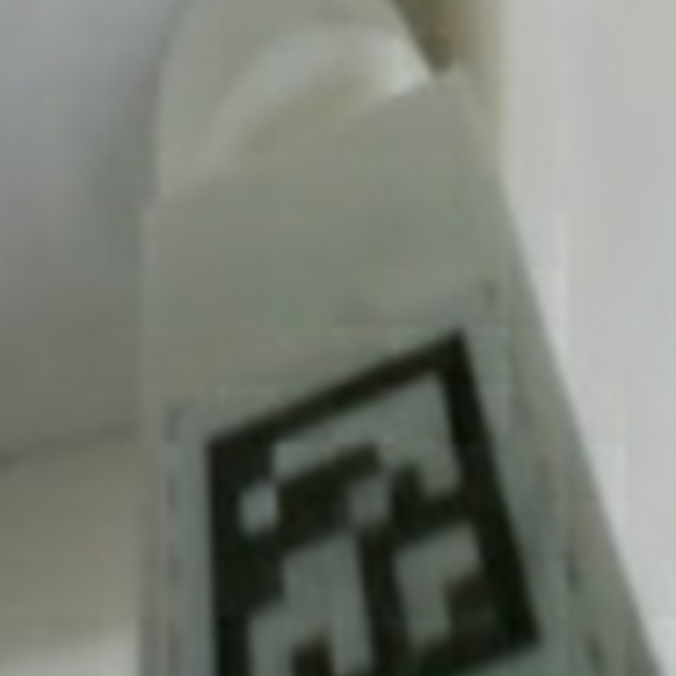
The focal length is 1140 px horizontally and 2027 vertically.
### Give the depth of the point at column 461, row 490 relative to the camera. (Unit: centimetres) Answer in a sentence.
From where the picture was taken, the point at column 461, row 490 is about 7.9 cm away.

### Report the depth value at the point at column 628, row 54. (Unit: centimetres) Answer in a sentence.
Relative to the camera, the point at column 628, row 54 sits at a depth of 12.0 cm.

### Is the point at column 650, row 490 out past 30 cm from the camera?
No.

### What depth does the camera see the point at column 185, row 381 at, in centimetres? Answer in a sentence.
Looking through the camera, the point at column 185, row 381 is about 9.2 cm away.

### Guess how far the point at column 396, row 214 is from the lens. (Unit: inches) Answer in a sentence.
From where the picture was taken, the point at column 396, row 214 is about 3.8 in away.

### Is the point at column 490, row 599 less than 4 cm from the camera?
No.

